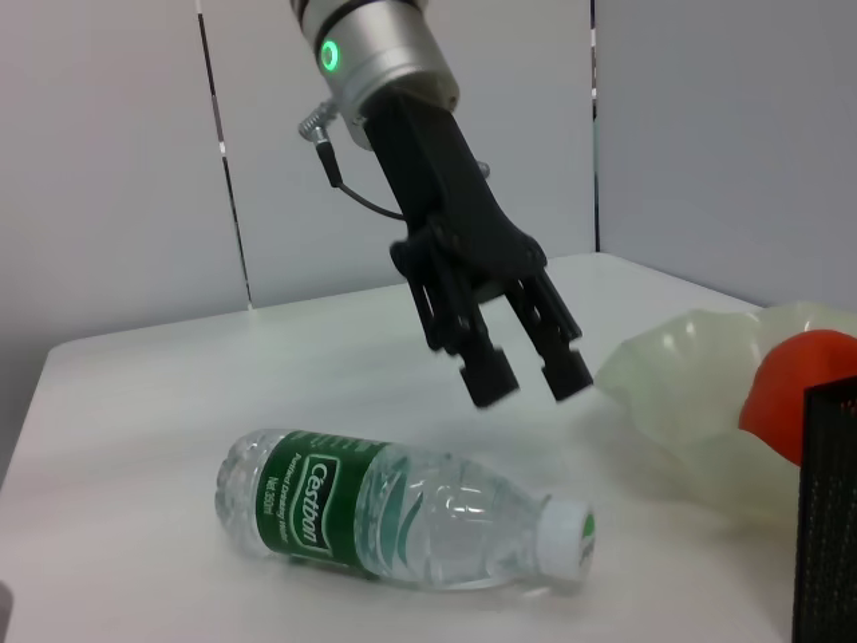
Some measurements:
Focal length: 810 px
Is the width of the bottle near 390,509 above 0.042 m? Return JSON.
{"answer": true}
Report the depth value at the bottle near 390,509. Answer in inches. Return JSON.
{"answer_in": 13.9}
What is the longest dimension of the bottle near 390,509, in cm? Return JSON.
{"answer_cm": 18.1}
